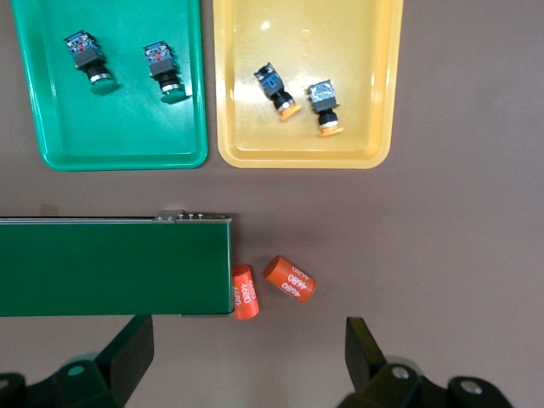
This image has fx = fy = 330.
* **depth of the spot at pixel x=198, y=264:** 499 millimetres
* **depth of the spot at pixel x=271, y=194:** 548 millimetres
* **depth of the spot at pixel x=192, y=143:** 523 millimetres
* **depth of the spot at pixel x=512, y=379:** 659 millimetres
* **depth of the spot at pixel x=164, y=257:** 493 millimetres
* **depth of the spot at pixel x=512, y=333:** 633 millimetres
